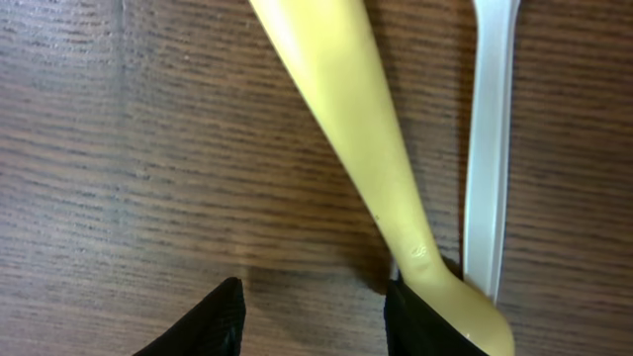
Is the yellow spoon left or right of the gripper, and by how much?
Right 0.1 centimeters

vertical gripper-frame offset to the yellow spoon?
Up 7.1 centimeters

